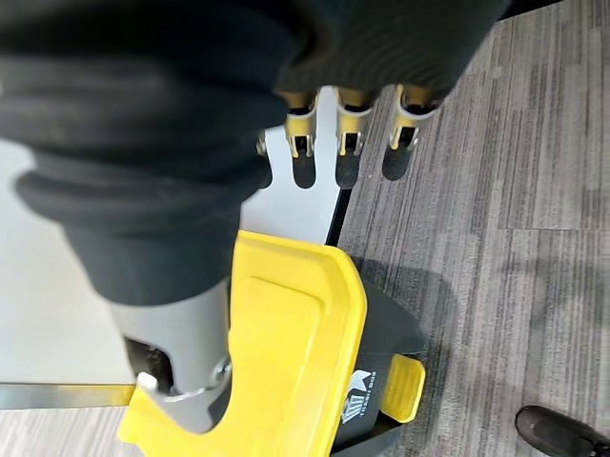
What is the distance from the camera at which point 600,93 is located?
58.8 cm

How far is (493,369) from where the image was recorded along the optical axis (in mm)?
553

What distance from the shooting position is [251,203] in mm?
607

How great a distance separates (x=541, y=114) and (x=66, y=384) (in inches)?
38.55

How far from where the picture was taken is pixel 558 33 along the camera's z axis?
0.670 metres

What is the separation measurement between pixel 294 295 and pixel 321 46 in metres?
0.316

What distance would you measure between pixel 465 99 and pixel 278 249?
0.684 m

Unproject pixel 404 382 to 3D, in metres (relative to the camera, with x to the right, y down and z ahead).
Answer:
(0.216, 0.269, 0.578)

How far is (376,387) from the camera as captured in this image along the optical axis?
46.0 cm

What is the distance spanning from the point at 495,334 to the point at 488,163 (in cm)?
37.1

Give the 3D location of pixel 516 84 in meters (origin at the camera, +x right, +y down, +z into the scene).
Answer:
(0.517, -0.366, 0.692)

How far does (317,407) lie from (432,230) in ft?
1.754

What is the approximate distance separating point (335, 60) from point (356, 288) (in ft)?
0.931

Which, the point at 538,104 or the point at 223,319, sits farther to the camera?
the point at 538,104

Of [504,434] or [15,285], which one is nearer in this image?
[15,285]

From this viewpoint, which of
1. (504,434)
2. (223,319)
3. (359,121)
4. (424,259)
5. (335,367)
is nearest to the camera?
(223,319)

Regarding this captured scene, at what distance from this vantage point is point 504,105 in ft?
2.273

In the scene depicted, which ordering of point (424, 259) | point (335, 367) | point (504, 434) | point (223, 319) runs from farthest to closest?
point (424, 259)
point (504, 434)
point (335, 367)
point (223, 319)

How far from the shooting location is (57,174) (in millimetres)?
45

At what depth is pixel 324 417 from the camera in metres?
0.295

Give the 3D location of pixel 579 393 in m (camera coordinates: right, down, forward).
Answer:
(0.463, 0.245, 0.478)

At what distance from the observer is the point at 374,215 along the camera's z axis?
31.55 inches

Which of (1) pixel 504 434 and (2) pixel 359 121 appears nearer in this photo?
(2) pixel 359 121
